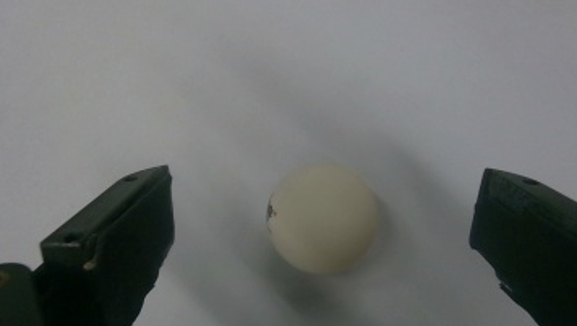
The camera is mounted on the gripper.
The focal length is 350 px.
Question: Is the cream ping-pong ball near (324, 218) nearer the camera than the point at (478, 5), or is it the reverse?
Answer: The cream ping-pong ball near (324, 218).

Question: Compute the depth of the white sheet near (292, 60) in camera coordinates.
Answer: 7.0 inches.

Question: How distant is the white sheet near (292, 60) from the cream ping-pong ball near (324, 218)?
Answer: 3.7 inches.

Question: Less than 10 inches between the lens and the point at (294, 151)? (Y/N)
Answer: Y.

Question: In this picture, how far from the camera is the point at (477, 124)?
Answer: 6.6 inches.

Question: Camera distance of the point at (305, 276)?
Answer: 5.6 inches.

